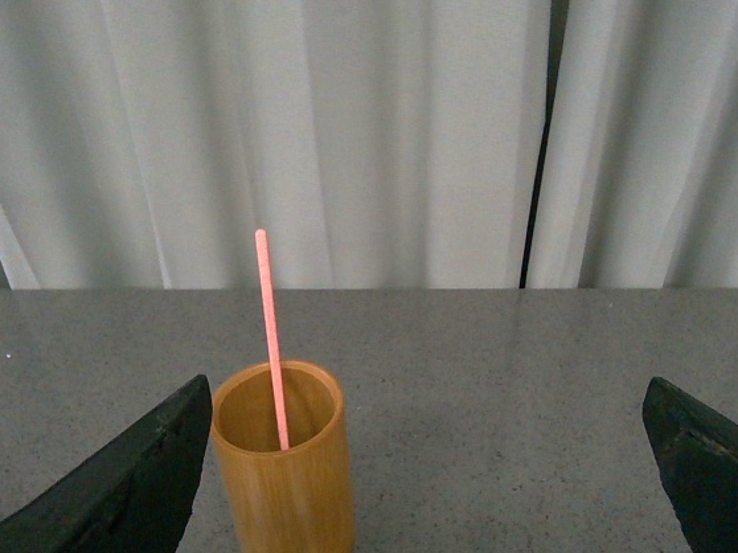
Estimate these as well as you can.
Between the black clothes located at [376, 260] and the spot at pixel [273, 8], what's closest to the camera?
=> No black clothes in view
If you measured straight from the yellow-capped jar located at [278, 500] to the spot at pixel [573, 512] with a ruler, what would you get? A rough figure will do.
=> Not in view
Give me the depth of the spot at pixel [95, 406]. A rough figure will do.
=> 0.49 m
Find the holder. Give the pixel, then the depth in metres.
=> [285, 490], 0.28 m
